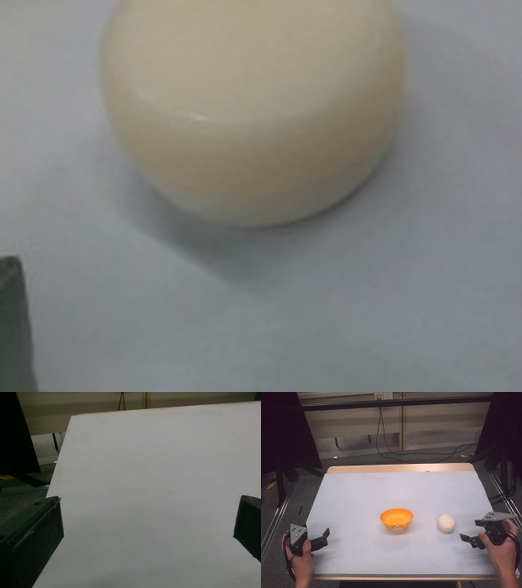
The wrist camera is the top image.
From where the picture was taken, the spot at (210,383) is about 14 cm away.
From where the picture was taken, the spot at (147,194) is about 17 cm away.
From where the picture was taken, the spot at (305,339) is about 14 cm away.
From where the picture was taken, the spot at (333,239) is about 16 cm away.
